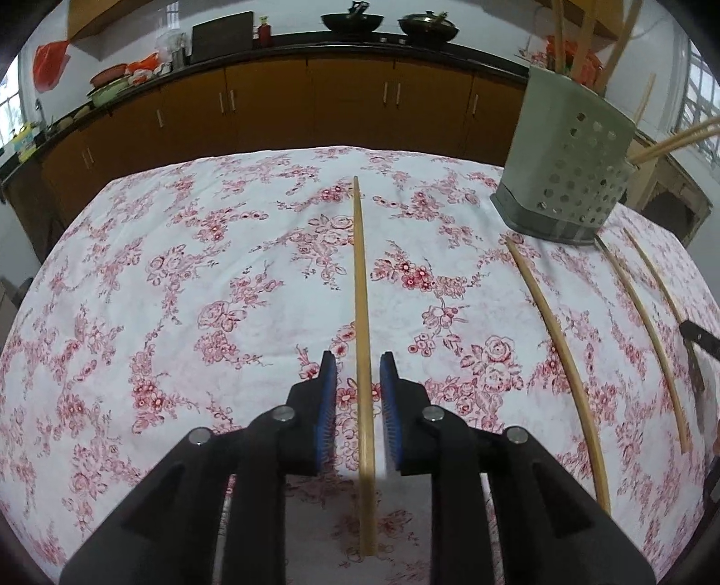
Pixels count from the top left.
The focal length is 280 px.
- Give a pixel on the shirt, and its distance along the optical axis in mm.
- no shirt in this image
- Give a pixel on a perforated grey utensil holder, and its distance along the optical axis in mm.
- (566, 161), 155 mm
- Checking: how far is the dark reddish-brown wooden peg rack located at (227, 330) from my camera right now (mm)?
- not in this picture
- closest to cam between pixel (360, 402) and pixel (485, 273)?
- pixel (360, 402)
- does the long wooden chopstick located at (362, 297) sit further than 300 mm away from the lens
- no
